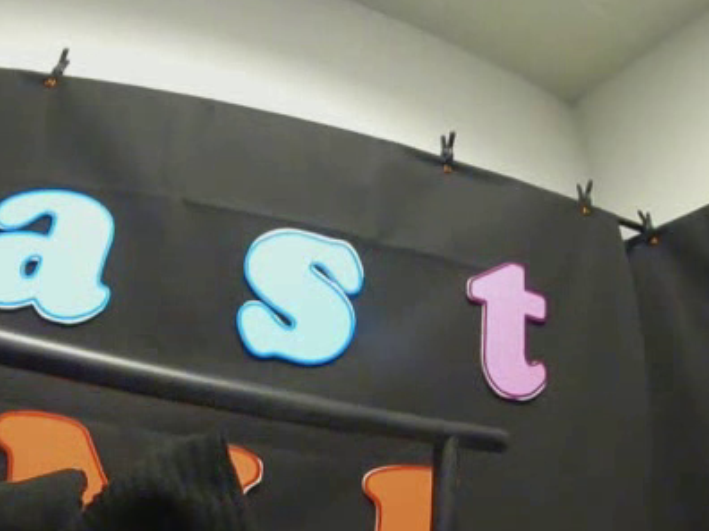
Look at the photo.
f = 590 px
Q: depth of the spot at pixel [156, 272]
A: Around 0.849 m
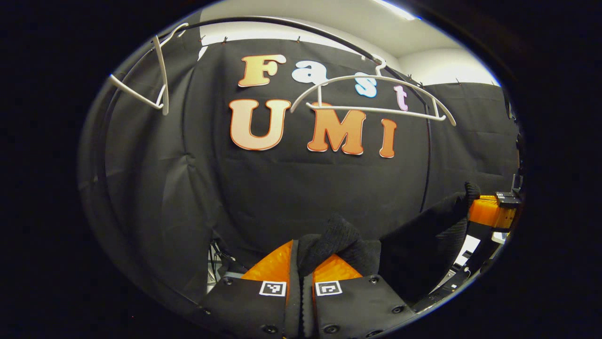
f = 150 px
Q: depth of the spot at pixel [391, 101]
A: Around 0.810 m
